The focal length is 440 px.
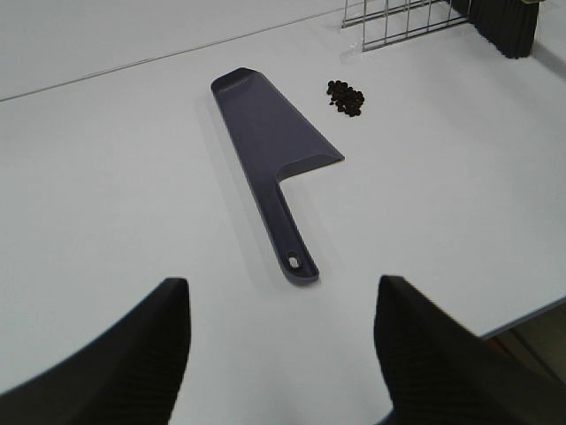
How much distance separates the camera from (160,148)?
554 millimetres

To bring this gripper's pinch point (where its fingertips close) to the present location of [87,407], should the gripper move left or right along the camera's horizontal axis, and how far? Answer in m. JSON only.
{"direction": "left", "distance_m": 0.028}

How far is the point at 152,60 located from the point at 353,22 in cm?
32.8

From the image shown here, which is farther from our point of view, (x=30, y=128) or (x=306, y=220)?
(x=30, y=128)

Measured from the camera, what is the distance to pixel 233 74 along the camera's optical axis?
0.618 m

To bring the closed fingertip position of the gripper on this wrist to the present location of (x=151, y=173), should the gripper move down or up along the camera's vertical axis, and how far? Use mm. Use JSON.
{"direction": "up", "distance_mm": 55}

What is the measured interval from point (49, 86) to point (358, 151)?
47.9cm

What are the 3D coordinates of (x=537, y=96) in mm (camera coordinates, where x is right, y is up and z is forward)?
(326, 123, 561)

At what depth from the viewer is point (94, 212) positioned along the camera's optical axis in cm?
49.2

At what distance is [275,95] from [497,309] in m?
0.373

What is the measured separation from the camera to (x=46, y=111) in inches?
24.56

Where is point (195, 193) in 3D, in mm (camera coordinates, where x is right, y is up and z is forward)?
(-98, 0, 498)

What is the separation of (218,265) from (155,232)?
0.279ft

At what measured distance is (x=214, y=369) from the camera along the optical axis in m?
0.367

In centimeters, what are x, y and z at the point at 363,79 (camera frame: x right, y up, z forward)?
(11.5, 16.0, 61.4)

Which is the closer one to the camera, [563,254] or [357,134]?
[563,254]

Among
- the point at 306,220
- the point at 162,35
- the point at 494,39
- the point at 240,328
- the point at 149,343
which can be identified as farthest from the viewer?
the point at 162,35

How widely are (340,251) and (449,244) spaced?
106mm

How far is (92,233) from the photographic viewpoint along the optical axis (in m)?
0.472

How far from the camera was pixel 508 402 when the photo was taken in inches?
2.53

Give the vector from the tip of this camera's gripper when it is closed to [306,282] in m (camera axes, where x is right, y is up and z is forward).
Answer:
(0.024, -0.053, 0.291)

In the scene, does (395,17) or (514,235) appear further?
(395,17)

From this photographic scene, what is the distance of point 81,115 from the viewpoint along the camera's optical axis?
611mm

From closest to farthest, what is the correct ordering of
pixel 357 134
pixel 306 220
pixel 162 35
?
pixel 306 220 → pixel 357 134 → pixel 162 35

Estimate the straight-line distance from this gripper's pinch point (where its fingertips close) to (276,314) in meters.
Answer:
0.284

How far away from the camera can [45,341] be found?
39.6cm

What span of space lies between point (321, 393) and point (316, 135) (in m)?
0.298
